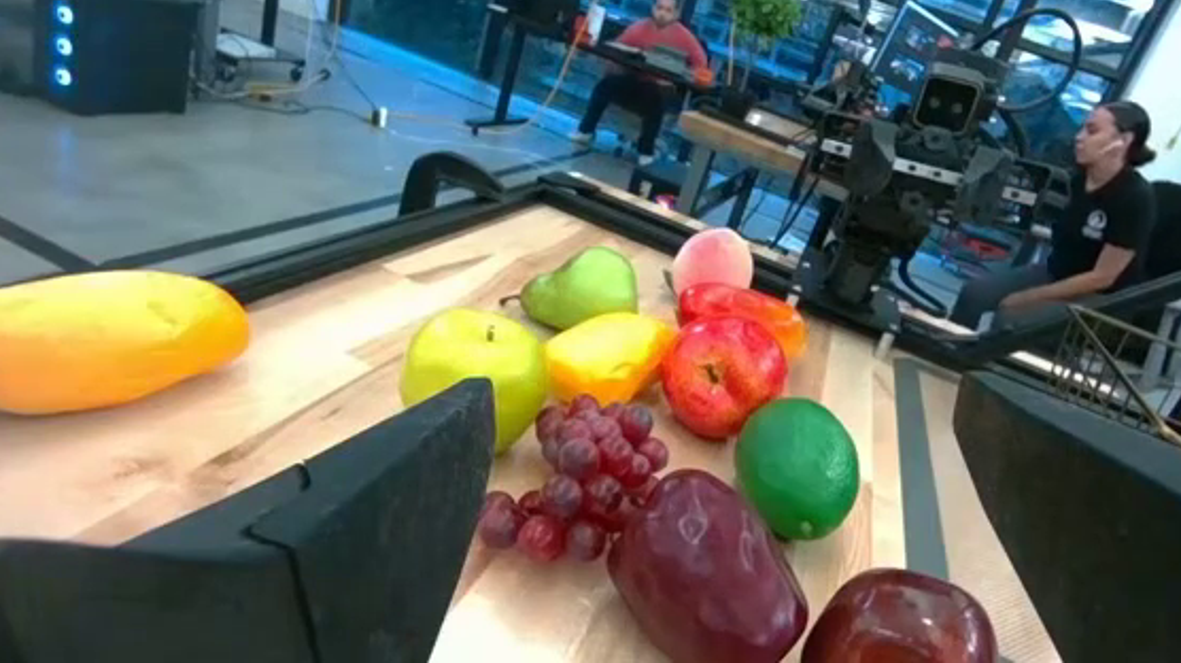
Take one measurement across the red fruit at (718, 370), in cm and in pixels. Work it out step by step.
Actual size ≈ 8.1 cm
Edges: (674, 411), (765, 329)
Apparent size = √((765 - 674)² + (411 - 329)²) = 122 px
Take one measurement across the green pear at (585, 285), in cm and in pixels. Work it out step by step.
Actual size ≈ 8.8 cm
Edges: (521, 302), (634, 274)
Apparent size = √((634 - 521)² + (302 - 274)²) = 116 px
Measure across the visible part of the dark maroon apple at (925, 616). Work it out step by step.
Actual size ≈ 6.2 cm
Edges: (820, 616), (986, 616)
Apparent size = 986 - 820 = 166 px
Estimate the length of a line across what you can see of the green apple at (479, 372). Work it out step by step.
Actual size ≈ 7.4 cm
Edges: (413, 338), (541, 405)
Apparent size = √((541 - 413)² + (405 - 338)²) = 144 px
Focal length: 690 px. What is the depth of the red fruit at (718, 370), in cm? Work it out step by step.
Distance from the camera = focal length × actual size / apparent size = 690 × 8.1 / 122 = 45.8 cm
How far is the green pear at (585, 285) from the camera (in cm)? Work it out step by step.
Distance from the camera = focal length × actual size / apparent size = 690 × 8.8 / 116 = 52.3 cm
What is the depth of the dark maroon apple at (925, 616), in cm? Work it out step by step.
Distance from the camera = focal length × actual size / apparent size = 690 × 6.2 / 166 = 25.8 cm
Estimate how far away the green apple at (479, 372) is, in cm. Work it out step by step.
Distance from the camera = focal length × actual size / apparent size = 690 × 7.4 / 144 = 35.5 cm
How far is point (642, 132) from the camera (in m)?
4.048
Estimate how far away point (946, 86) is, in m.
0.573
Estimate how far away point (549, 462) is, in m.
0.344
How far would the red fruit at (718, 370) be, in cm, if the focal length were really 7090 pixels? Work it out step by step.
Distance from the camera = focal length × actual size / apparent size = 7090 × 8.1 / 122 = 470.7 cm
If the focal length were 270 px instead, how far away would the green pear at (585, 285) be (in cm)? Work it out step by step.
Distance from the camera = focal length × actual size / apparent size = 270 × 8.8 / 116 = 20.5 cm
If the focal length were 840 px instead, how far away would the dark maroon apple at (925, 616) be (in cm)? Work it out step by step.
Distance from the camera = focal length × actual size / apparent size = 840 × 6.2 / 166 = 31.4 cm
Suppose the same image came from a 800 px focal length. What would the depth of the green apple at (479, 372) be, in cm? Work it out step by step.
Distance from the camera = focal length × actual size / apparent size = 800 × 7.4 / 144 = 41.1 cm
